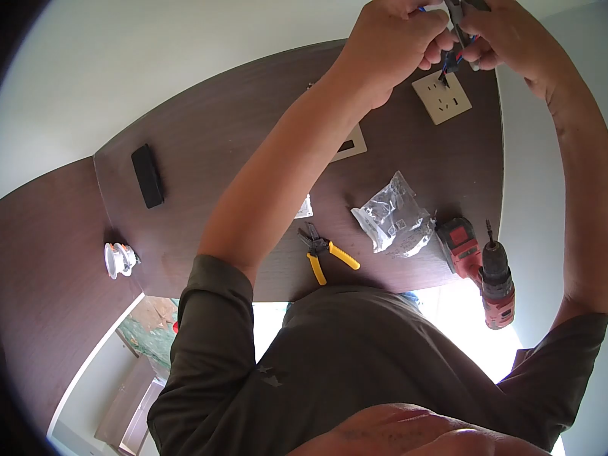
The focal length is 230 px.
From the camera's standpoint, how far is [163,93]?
0.44 meters

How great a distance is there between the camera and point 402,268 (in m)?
0.49

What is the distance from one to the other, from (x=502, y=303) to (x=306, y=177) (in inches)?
12.20

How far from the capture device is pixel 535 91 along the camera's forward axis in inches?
3.49

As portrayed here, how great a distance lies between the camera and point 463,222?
387mm

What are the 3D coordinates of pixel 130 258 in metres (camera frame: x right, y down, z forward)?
(-0.600, 0.107, 0.628)

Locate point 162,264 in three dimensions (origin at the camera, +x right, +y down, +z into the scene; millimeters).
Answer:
(-468, 121, 654)

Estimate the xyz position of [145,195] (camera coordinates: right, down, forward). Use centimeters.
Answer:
(-42.9, -8.3, 51.6)

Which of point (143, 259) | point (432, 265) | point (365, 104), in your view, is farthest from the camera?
point (143, 259)

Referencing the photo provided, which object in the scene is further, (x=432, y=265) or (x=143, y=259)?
(x=143, y=259)

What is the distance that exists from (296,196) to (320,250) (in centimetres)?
30.5

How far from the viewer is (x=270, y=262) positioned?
22.36 inches

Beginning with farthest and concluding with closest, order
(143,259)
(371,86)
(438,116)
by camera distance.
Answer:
(143,259)
(438,116)
(371,86)

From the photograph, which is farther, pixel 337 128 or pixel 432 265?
pixel 432 265

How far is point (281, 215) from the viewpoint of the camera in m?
0.23

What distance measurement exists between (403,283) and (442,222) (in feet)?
0.56

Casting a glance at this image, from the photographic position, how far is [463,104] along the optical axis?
0.970 ft

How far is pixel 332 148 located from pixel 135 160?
0.57 meters

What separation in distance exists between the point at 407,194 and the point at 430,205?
7.5 cm

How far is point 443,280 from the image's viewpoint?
48.7 cm

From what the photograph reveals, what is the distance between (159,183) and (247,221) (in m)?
0.45

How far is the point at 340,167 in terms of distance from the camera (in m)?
0.43
